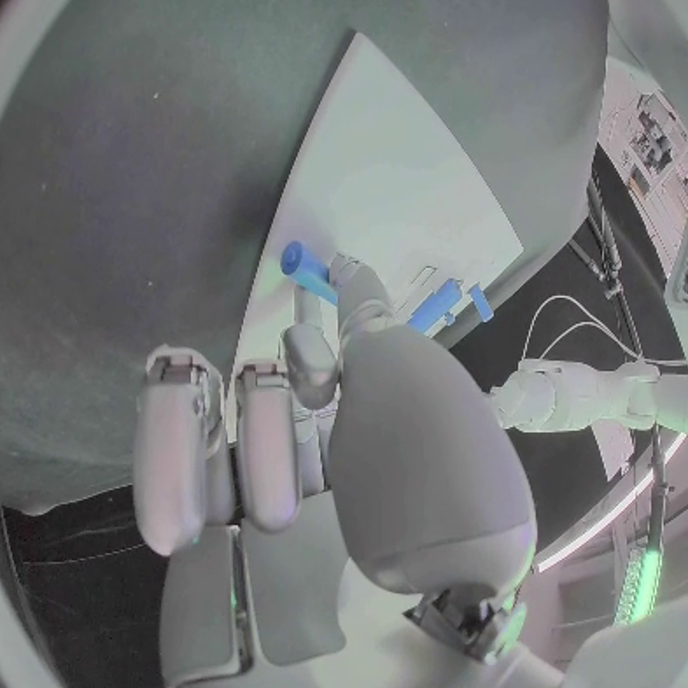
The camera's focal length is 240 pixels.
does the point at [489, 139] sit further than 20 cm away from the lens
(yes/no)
no
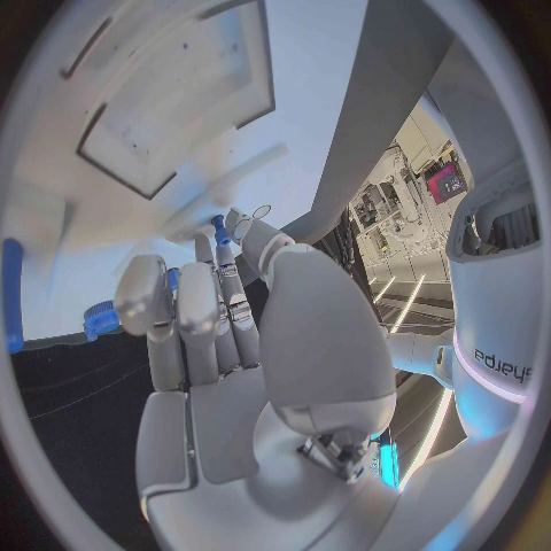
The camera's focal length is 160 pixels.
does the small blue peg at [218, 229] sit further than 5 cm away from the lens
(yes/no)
yes
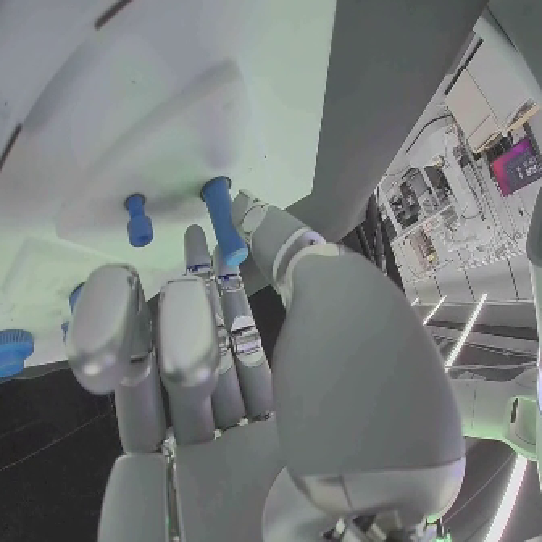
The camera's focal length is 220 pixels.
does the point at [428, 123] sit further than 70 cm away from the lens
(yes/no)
yes
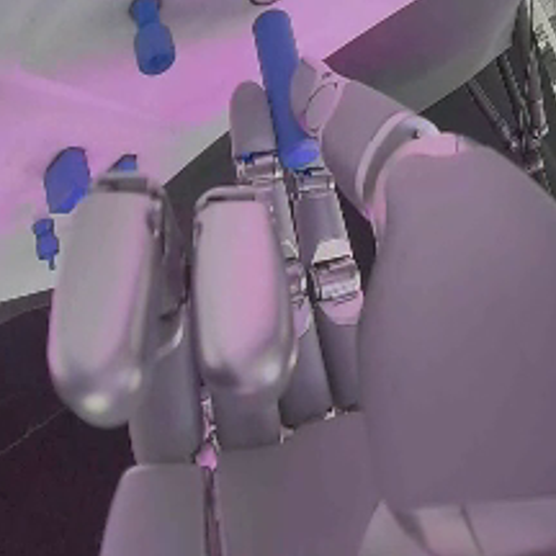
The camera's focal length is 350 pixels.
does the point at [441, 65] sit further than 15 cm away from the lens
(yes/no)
yes
